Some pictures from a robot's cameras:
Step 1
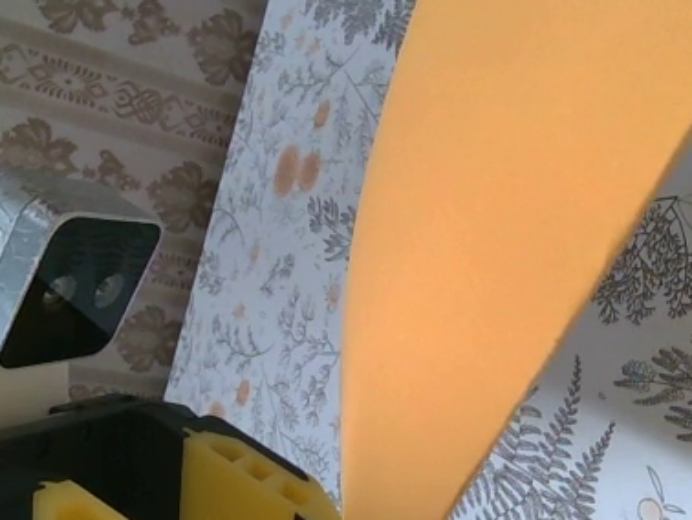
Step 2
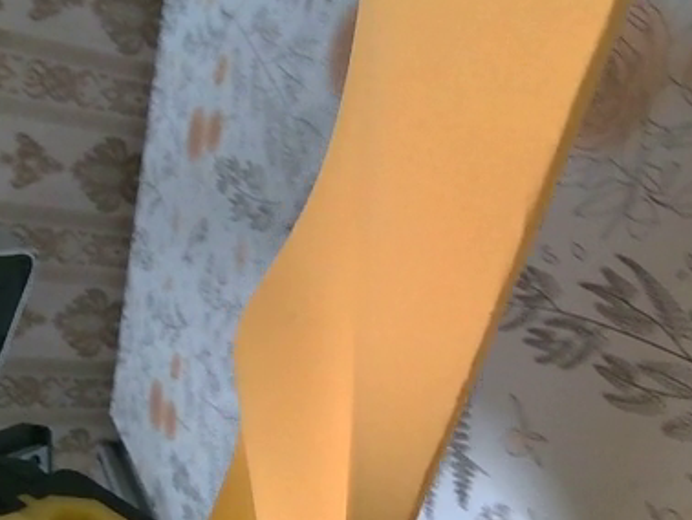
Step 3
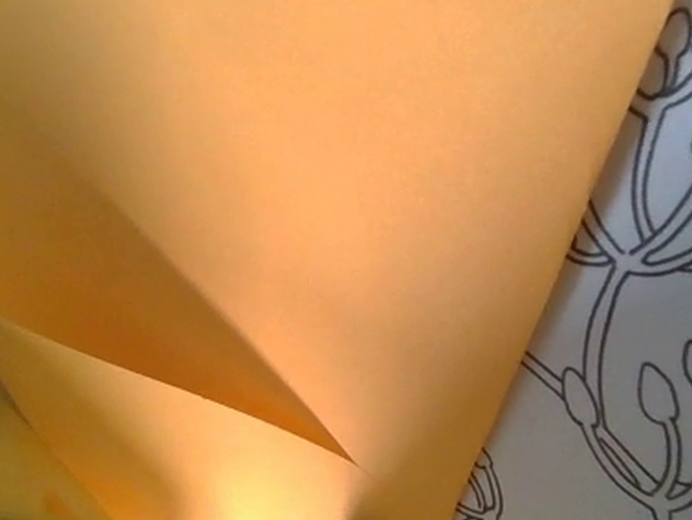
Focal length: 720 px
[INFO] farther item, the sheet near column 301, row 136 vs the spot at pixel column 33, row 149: The spot at pixel column 33, row 149
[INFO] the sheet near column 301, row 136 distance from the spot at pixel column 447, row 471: 41 millimetres
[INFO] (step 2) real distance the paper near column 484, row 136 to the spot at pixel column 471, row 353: 20 millimetres
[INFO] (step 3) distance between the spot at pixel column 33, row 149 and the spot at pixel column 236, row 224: 41 millimetres
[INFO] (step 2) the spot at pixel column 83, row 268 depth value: 663 millimetres
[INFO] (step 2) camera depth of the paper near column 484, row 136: 66 millimetres
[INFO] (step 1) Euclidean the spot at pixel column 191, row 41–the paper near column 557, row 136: 642 millimetres
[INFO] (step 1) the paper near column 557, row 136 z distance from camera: 58 millimetres
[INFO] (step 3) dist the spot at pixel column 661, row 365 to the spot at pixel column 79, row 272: 84 millimetres
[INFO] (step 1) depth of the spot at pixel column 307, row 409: 425 millimetres
